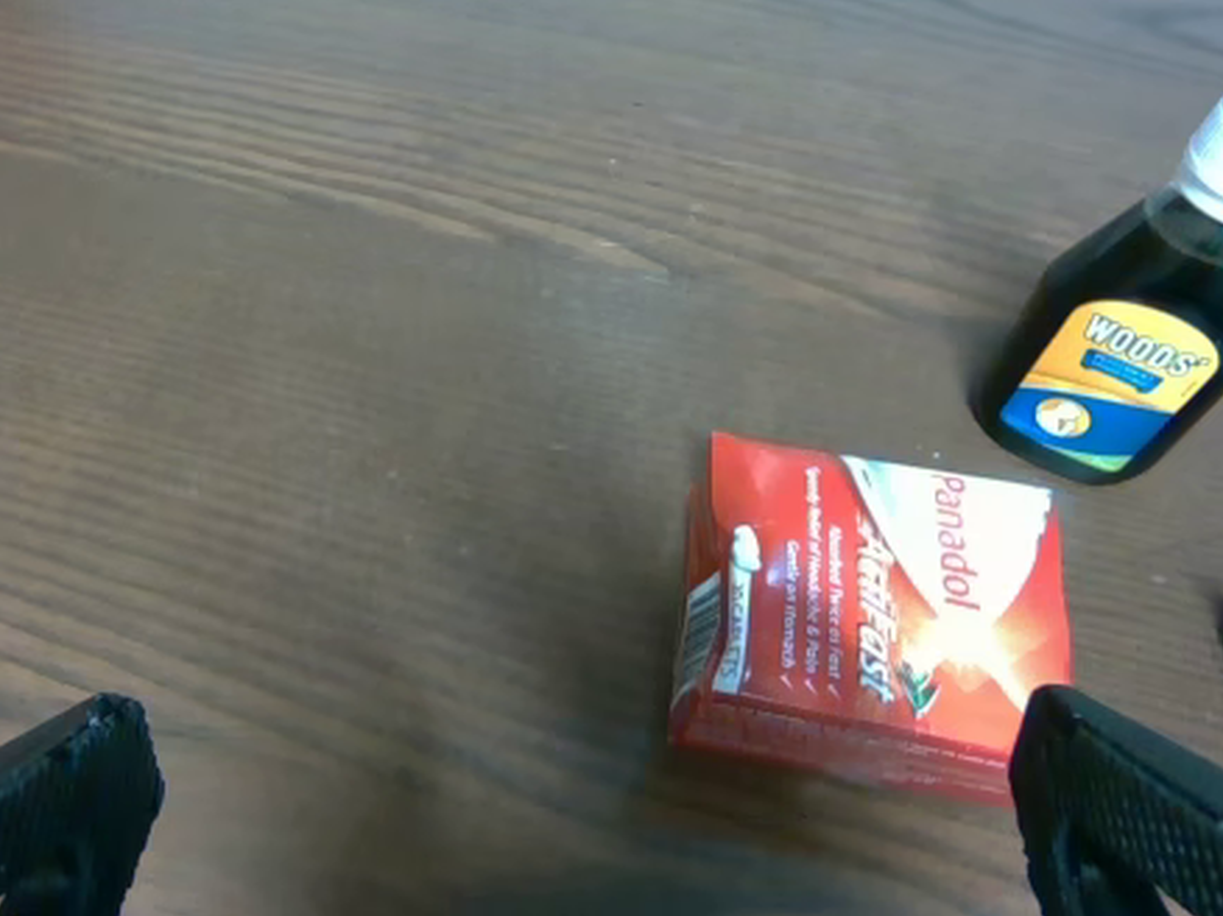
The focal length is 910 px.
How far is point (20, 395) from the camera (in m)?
0.27
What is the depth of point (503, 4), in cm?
41.4
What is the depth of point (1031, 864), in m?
0.08
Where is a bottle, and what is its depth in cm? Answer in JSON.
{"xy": [1135, 342], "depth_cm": 22.1}
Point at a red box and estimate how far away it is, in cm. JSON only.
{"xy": [875, 629], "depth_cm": 19.4}
